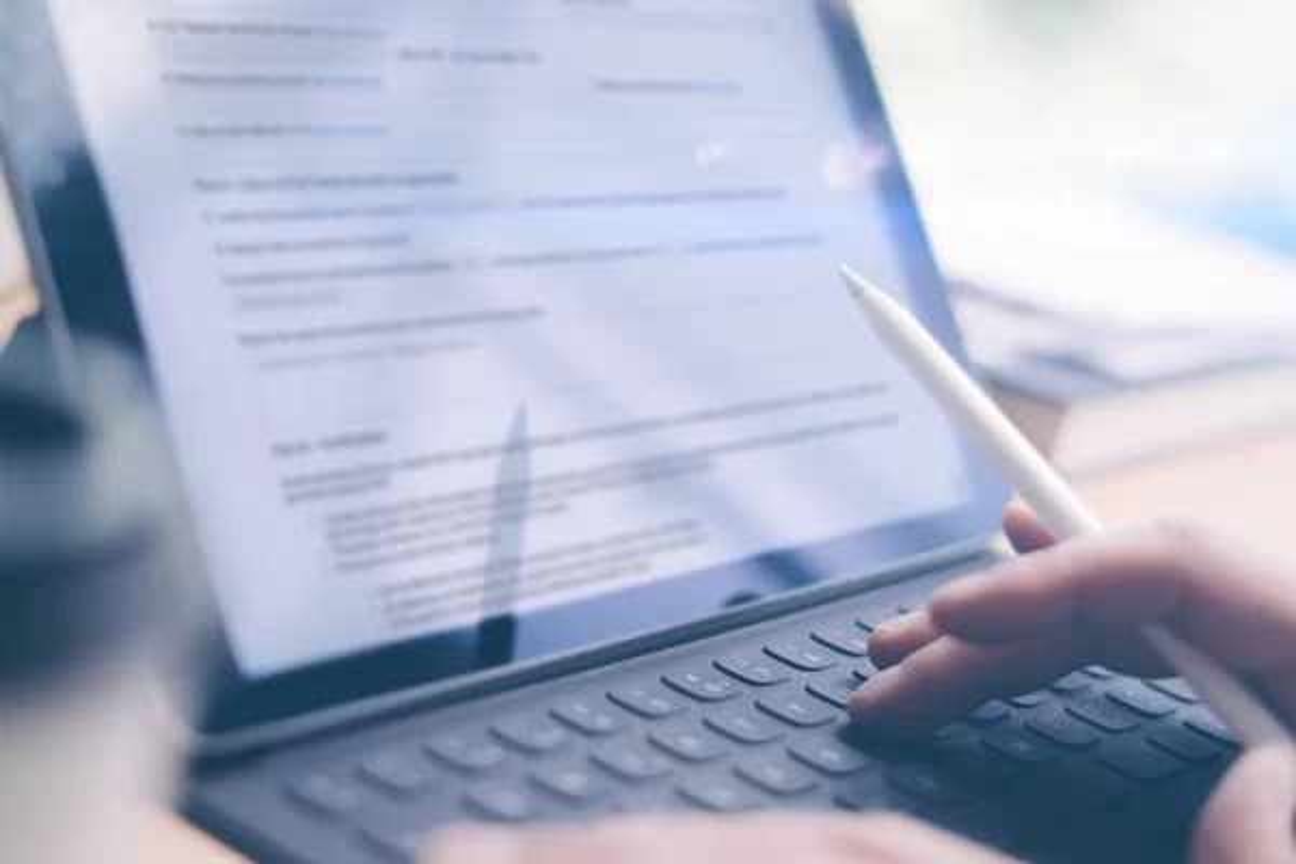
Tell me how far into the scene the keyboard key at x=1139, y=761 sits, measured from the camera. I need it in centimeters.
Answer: 41.3
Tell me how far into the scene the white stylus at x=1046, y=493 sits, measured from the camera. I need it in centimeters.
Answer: 43.4
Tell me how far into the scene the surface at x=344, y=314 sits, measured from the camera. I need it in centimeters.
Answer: 42.0
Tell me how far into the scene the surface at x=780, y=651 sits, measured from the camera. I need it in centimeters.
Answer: 44.2
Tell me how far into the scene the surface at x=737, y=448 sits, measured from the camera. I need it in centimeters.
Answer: 47.6
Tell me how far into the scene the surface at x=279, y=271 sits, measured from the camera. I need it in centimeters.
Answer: 41.2
